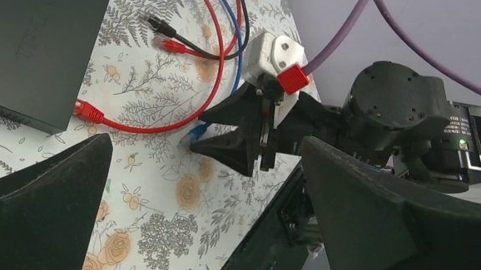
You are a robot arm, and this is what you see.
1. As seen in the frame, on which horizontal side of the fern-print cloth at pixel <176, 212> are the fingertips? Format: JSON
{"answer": "right"}
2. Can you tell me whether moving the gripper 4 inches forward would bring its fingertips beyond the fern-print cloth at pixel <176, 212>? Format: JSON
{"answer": true}
